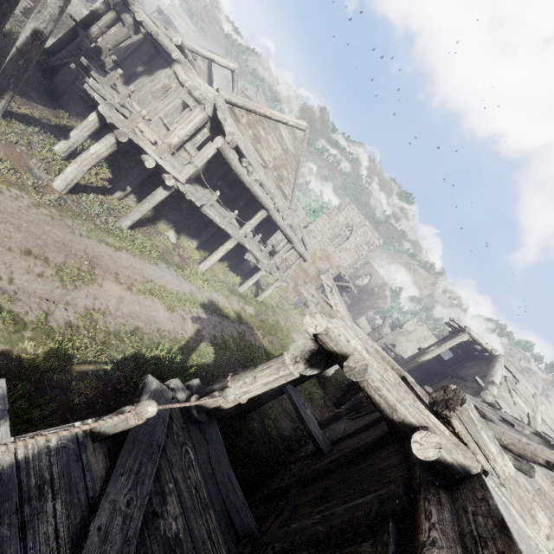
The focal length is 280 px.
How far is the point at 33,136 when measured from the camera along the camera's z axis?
29.9ft

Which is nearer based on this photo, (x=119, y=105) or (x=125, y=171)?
(x=119, y=105)

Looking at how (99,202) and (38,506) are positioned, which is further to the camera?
(99,202)

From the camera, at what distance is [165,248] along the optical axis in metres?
12.8

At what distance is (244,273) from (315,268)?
961cm

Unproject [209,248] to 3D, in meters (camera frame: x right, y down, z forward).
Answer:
(-4.16, -1.80, 17.17)

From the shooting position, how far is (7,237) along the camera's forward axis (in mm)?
5852

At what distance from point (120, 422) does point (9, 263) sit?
4885mm

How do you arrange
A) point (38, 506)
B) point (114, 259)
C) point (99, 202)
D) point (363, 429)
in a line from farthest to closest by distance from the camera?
point (99, 202) > point (114, 259) > point (363, 429) > point (38, 506)

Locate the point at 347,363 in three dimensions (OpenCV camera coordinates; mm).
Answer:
(895, 1104, 3514)

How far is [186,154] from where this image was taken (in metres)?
12.2

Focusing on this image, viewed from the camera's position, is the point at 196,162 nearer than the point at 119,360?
No

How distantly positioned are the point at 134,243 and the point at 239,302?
7.11m

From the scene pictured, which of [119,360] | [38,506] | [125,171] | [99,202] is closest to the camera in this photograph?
[38,506]

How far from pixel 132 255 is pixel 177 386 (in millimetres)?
6433

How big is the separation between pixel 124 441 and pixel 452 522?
3.41m

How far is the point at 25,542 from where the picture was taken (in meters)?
2.14

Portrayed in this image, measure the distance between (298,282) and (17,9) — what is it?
30849 millimetres

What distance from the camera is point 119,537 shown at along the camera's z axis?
8.44 ft

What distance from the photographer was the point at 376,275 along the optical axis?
5072cm

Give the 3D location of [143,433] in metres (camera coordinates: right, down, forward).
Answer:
(-1.65, 1.93, 3.43)

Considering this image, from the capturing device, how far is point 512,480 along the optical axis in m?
3.55

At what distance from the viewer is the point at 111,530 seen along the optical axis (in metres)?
2.55
